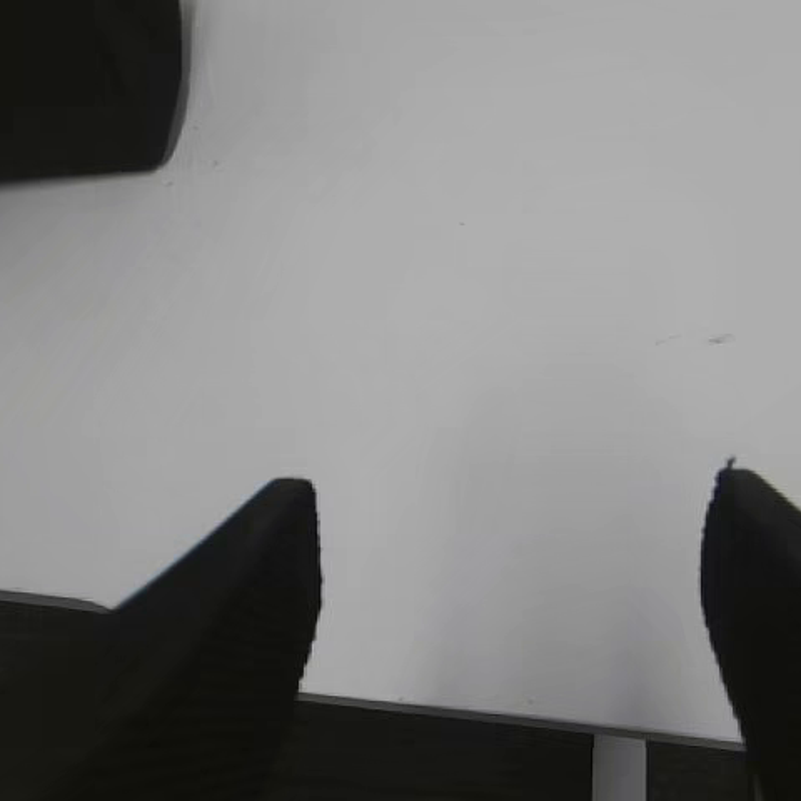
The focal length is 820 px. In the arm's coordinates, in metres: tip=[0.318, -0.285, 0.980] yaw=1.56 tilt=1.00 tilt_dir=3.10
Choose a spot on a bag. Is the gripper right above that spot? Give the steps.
Bag: at (70, 84)
Going straight down, the gripper lands at: (480, 748)
Offset right in the picture: about -0.191 m
Offset up in the picture: about 0.272 m
Picture right, in the arm's axes = (cos(yaw), sin(yaw)) = (cos(1.56), sin(1.56)) = (0.011, 1.000)
Picture up, in the arm's axes = (-sin(yaw), cos(yaw)) = (-1.000, 0.011)
Move = offset right * picture right + offset up * picture up = -0.191 * (0.011, 1.000) + 0.272 * (-1.000, 0.011) = (-0.274, -0.188) m
Goal = tip + move = (0.318, -0.285) + (-0.274, -0.188) = (0.044, -0.473) m
Length of the move = sqrt((-0.274)^2 + (-0.188)^2) = 0.332 m
Lined up (within 0.02 m)? 0.332 >= 0.02, so no
